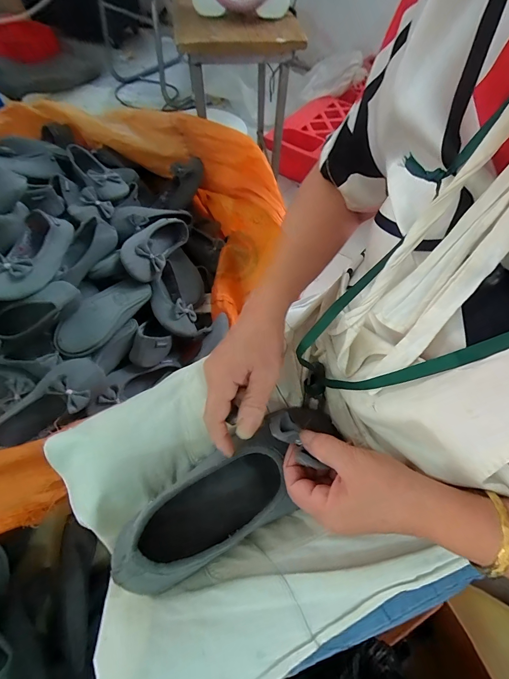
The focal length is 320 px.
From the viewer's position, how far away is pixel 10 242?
0.681 metres

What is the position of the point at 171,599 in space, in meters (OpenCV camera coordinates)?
(-0.071, 0.222, 0.272)

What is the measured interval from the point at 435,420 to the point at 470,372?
0.037 m

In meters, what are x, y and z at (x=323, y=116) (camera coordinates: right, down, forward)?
(0.280, -0.903, 1.291)

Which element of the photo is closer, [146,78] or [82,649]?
[82,649]

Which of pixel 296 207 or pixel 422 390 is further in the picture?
pixel 296 207

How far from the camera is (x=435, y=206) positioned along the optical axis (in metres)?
0.173

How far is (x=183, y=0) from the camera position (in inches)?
33.99

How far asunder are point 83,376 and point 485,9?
2.297 ft

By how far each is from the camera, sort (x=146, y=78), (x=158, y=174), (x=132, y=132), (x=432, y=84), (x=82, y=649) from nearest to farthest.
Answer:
(x=432, y=84), (x=82, y=649), (x=132, y=132), (x=158, y=174), (x=146, y=78)

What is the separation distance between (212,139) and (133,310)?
1.774 ft

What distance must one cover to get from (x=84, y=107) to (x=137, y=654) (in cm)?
265.2

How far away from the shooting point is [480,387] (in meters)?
0.174

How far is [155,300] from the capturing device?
773mm

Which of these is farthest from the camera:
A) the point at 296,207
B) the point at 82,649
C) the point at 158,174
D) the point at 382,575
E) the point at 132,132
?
the point at 158,174

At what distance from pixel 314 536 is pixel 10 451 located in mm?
557

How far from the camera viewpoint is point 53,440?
0.361 metres

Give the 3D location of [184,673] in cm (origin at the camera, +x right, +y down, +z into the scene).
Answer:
(-5.4, 25.6, 24.5)

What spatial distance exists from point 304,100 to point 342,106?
0.174m

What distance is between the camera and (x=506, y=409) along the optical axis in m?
0.162

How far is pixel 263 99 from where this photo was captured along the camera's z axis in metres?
1.080

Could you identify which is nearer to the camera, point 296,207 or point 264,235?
point 296,207

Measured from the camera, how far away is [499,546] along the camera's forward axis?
0.727 feet
